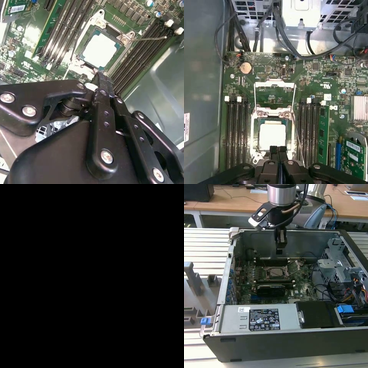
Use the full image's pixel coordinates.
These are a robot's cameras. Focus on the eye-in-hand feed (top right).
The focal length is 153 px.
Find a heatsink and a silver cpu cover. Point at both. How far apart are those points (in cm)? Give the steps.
Heatsink: pixel (364, 108), depth ~ 25.6 cm
Silver cpu cover: pixel (271, 114), depth ~ 25.8 cm
Gap across the image ~ 15.8 cm
Depth gap = 25.8 - 25.6 = 0.2 cm
Straight-line distance = sqrt(gap across the image**2 + depth gap**2) = sqrt(15.8**2 + 0.2**2) = 15.8 cm
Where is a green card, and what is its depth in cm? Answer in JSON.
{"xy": [357, 153], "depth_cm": 20.9}
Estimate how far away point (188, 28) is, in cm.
14.9
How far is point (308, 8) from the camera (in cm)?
18.9
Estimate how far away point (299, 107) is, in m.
0.264
